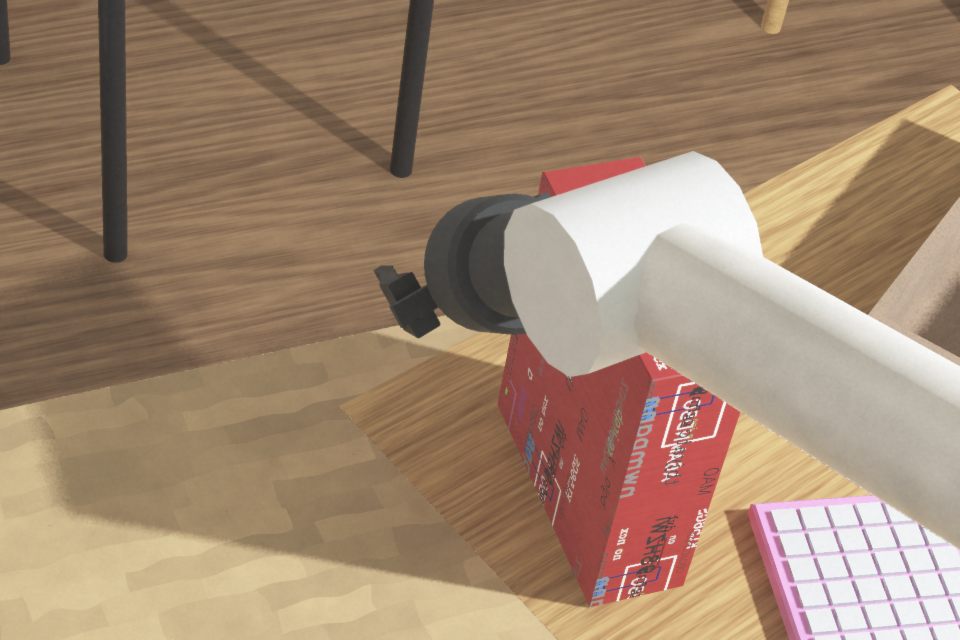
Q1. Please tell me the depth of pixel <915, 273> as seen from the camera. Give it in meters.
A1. 1.35 meters.

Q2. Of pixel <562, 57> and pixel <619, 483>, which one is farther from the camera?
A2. Pixel <562, 57>.

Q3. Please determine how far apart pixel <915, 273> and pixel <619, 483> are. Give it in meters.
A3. 0.32 meters.

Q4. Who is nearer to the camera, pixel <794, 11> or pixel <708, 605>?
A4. Pixel <708, 605>.

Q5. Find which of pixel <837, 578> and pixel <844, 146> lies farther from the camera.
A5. Pixel <844, 146>.

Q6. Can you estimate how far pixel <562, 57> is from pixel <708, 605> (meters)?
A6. 1.58 meters.

